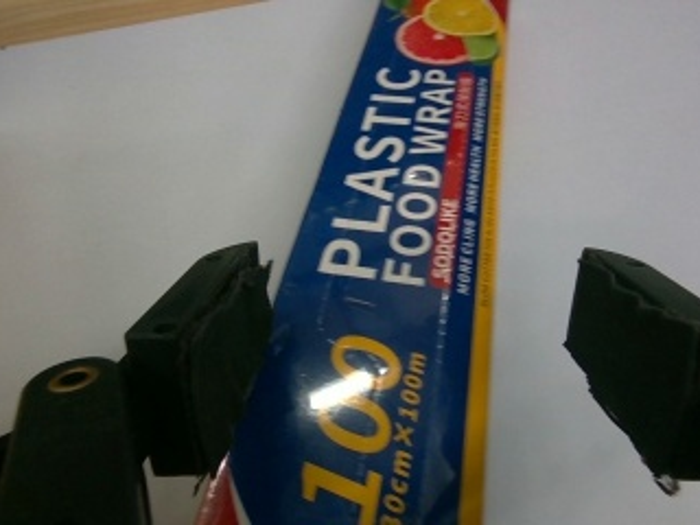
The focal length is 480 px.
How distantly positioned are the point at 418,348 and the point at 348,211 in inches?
1.67

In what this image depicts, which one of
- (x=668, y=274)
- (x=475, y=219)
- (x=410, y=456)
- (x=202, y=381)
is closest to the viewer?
(x=202, y=381)

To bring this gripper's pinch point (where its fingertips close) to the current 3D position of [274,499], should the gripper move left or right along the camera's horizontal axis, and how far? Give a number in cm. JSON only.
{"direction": "left", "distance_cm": 2.9}

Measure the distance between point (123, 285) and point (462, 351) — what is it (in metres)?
0.13

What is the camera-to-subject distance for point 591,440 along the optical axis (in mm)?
144

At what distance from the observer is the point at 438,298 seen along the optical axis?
10.9 cm

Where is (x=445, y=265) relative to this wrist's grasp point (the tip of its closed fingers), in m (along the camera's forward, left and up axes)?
(0.001, -0.008, 0.007)

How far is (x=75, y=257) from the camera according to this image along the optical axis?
0.599 feet

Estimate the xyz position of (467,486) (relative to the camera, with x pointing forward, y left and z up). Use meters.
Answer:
(0.089, -0.022, -0.043)

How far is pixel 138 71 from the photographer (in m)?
0.25

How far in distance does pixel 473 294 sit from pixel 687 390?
49 mm

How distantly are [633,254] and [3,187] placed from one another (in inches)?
10.15

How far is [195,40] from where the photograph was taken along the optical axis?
10.26 inches

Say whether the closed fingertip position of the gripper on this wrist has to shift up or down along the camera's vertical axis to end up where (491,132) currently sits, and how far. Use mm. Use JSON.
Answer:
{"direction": "up", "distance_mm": 47}

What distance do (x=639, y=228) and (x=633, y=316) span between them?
0.446 ft

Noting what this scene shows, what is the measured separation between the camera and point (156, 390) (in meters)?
0.07

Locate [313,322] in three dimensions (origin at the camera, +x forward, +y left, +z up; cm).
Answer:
(10.8, 0.8, -1.4)

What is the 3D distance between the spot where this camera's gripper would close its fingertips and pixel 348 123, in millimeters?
61

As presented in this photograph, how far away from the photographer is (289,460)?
9.2 centimetres

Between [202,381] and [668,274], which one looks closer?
[202,381]

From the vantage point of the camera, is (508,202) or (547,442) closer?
(547,442)

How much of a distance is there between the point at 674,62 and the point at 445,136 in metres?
0.20

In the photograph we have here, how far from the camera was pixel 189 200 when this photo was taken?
0.20 m

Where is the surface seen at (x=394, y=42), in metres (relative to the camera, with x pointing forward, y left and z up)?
(0.167, -0.016, 0.078)

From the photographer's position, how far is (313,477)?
0.294 feet

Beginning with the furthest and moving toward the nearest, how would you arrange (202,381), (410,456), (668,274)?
1. (668,274)
2. (410,456)
3. (202,381)
